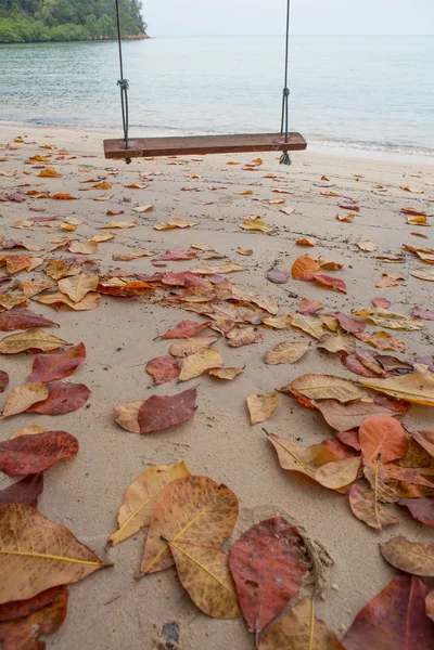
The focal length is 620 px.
(1) Does the red leaf located at (x=267, y=570) fit in 6 inches of space side to side? Answer yes or no.
Solution: Yes.
(2) Which one's further back, the swing plank or the yellow leaf located at (x=144, y=498)?
Solution: swing plank
(3) Before I go further, how long is the swing plank in inches? Roughly is fine. Number only.
Solution: 27
